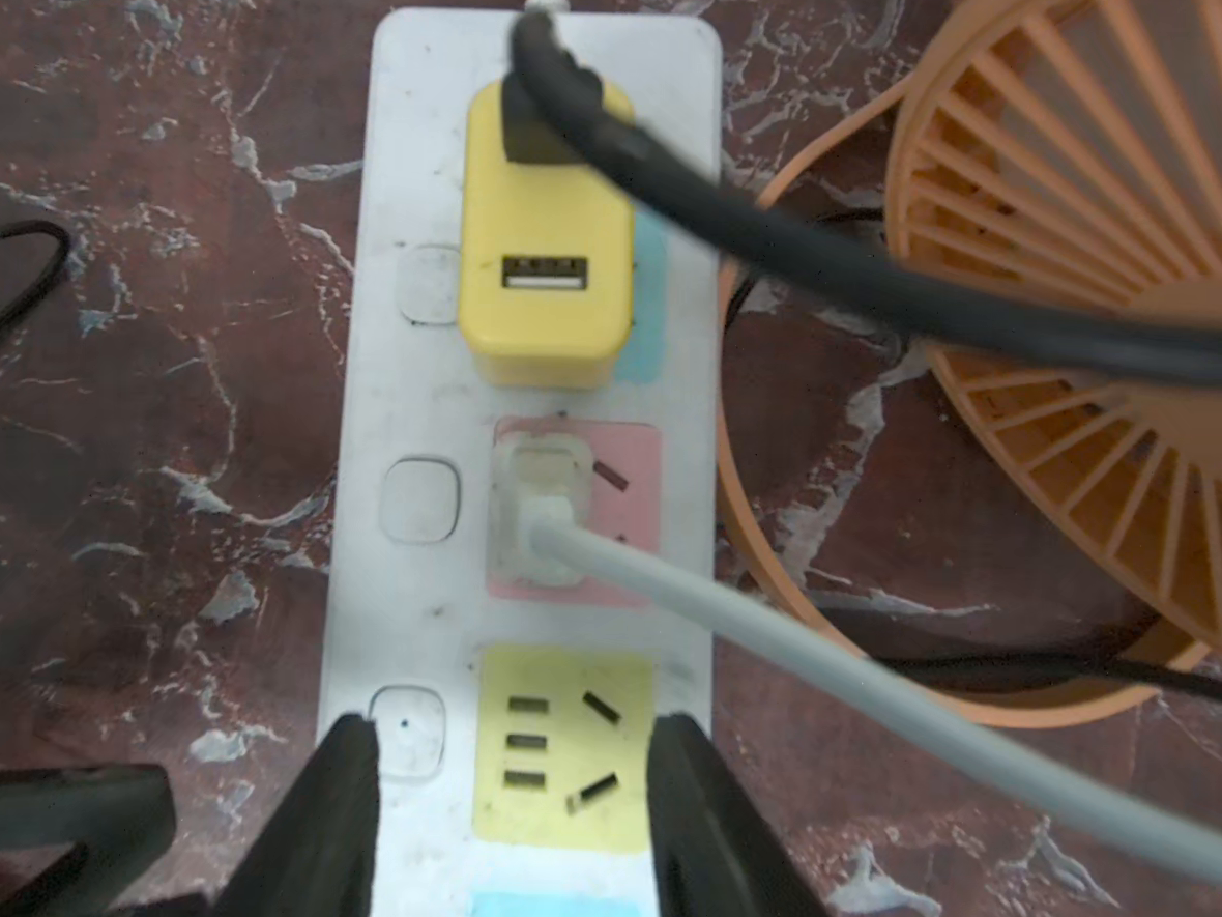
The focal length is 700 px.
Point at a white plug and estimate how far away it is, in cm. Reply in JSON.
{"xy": [545, 467], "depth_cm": 14.3}
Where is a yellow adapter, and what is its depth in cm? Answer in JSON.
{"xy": [545, 225], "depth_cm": 10.3}
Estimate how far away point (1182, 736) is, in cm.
16.6
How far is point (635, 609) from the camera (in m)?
0.141
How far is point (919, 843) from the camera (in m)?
0.163
